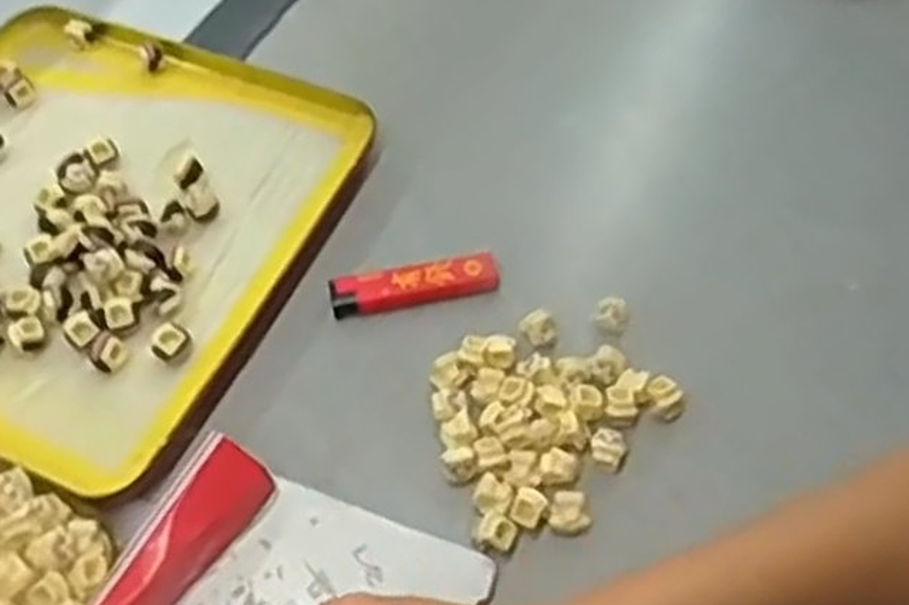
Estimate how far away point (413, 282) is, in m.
0.480
